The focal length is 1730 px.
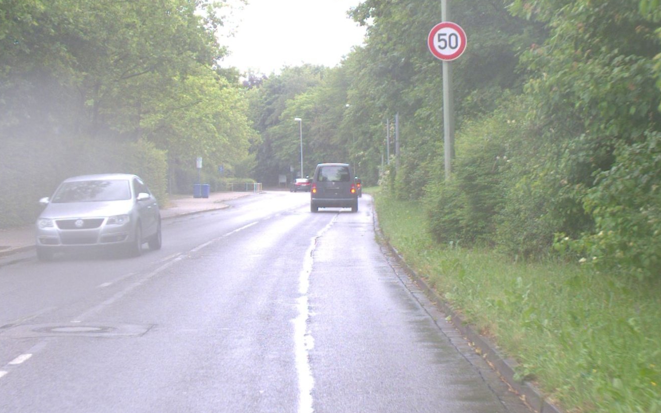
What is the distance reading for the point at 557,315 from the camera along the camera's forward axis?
45.0 feet

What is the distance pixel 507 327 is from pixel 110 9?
33762 millimetres

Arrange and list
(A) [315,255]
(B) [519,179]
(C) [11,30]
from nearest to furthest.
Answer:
(B) [519,179], (A) [315,255], (C) [11,30]

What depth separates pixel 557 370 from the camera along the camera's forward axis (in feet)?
37.0

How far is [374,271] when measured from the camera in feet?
81.2

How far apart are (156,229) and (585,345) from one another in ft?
64.3

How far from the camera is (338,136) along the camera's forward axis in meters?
26.7

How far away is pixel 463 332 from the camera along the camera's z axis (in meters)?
15.6

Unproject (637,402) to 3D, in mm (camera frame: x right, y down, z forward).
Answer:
(1587, 1006, 9014)

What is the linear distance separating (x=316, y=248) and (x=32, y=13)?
12601 millimetres

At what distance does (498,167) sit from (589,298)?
7.85m

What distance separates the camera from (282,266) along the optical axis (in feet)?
85.2

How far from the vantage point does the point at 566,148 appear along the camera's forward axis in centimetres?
1827

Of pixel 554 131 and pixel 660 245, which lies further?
pixel 554 131

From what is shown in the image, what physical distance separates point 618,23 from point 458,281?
6390mm

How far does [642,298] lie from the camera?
13.7 m

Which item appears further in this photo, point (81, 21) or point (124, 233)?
point (81, 21)

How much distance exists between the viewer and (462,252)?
73.4 ft

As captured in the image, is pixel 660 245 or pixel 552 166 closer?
pixel 660 245

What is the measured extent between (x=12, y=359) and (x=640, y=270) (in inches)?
214

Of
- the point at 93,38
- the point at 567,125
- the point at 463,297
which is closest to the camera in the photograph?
the point at 463,297

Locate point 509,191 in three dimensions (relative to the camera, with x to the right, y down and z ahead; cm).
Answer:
(230, -20, 2228)

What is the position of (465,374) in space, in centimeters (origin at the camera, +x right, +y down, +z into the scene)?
(99, 122, 1272)
